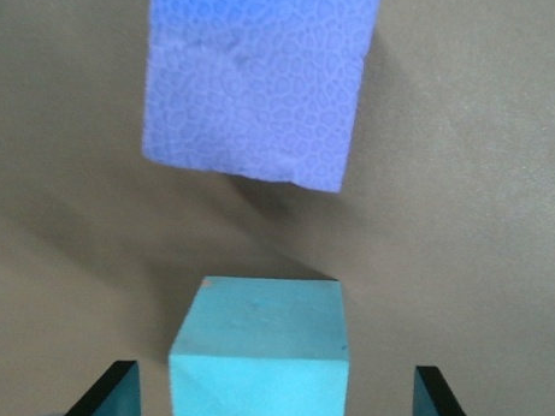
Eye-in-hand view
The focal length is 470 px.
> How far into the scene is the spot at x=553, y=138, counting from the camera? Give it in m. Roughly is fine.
0.18 m.
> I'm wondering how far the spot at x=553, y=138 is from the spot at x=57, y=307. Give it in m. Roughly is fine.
0.23 m.
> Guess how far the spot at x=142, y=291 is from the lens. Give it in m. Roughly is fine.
0.22 m.
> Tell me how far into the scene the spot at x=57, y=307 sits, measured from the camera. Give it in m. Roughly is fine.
0.22 m.
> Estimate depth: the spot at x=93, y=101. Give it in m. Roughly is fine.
0.19 m.
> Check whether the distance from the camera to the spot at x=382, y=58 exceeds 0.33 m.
Nope.
